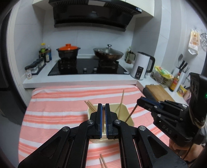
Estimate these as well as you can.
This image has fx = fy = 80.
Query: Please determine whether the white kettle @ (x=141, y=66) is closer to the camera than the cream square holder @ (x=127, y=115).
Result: no
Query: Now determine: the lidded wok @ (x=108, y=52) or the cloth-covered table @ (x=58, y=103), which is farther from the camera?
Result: the lidded wok
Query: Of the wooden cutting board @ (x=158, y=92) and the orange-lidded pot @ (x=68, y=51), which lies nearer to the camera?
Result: the wooden cutting board
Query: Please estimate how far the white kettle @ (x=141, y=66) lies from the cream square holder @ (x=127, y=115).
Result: 0.489 metres
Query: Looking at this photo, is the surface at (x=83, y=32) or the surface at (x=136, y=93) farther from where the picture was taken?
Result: the surface at (x=83, y=32)
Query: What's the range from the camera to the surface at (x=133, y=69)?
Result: 0.681 metres
